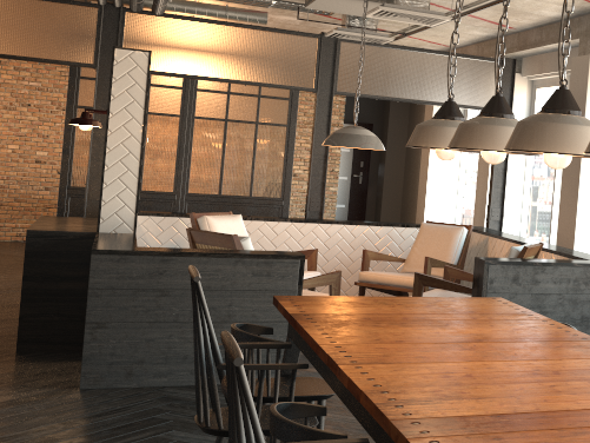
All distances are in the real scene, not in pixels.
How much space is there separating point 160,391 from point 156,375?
144mm

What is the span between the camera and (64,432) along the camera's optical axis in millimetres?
5795

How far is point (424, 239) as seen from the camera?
32.2 feet

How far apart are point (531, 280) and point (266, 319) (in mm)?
1780

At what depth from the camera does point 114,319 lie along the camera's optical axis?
6.74 meters

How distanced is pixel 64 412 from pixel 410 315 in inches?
90.4

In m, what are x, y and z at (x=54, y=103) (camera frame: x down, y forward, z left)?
(-1.61, 15.39, 2.96)

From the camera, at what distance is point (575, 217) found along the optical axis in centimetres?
944

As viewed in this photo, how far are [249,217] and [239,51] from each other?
70.7 inches

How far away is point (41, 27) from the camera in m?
10.6

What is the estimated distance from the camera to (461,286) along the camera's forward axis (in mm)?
7672

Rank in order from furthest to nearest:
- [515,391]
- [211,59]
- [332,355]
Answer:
[211,59], [332,355], [515,391]

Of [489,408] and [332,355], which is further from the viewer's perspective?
[332,355]

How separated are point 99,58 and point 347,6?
98.6 inches

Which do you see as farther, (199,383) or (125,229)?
(125,229)

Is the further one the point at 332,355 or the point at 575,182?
the point at 575,182

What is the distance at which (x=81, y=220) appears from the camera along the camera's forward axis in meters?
8.80

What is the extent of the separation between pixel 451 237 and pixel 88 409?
4.24 metres

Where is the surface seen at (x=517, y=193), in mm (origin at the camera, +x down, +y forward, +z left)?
(-320, 12216, -2591)

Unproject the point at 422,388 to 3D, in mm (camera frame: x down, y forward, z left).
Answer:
(526, 3199, -380)

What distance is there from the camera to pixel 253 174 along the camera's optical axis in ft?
39.5

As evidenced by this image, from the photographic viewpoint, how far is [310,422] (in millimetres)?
4103

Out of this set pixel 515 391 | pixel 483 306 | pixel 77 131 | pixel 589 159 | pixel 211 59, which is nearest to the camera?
pixel 515 391
